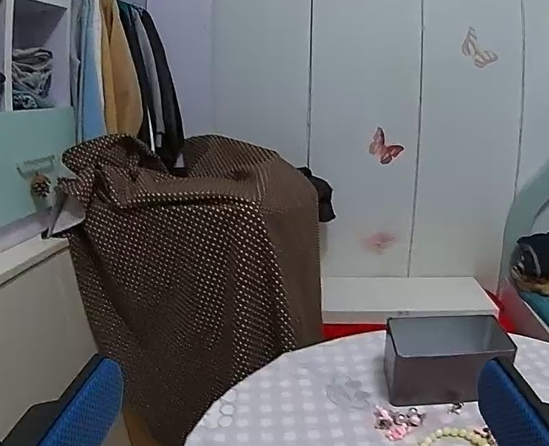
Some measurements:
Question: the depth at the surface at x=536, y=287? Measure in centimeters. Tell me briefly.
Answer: Estimated at 130cm.

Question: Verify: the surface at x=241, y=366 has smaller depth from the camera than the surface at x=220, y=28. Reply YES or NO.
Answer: YES.

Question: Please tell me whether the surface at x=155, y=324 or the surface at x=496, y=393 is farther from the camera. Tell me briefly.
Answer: The surface at x=155, y=324 is the more distant one.

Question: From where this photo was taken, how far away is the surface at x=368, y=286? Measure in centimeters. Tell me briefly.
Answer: 156cm, roughly.

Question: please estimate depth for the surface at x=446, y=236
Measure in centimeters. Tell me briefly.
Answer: Somewhere near 158cm.

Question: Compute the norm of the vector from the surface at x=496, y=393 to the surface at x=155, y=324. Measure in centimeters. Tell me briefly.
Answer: 96cm or so.

